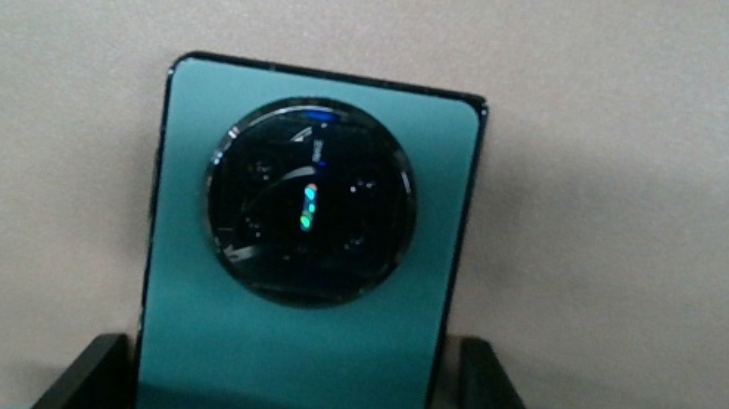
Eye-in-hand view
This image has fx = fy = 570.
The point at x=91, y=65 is 0 cm above the table.
